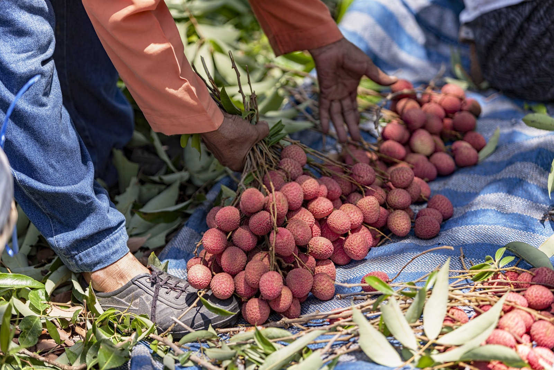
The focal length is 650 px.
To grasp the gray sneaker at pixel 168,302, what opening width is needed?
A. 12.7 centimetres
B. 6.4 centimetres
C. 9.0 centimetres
C
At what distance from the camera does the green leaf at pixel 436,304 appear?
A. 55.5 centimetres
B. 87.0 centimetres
B
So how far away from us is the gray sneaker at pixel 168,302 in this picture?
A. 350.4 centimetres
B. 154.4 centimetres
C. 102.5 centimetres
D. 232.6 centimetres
C
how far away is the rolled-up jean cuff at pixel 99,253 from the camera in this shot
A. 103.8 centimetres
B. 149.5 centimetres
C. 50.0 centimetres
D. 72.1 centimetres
A
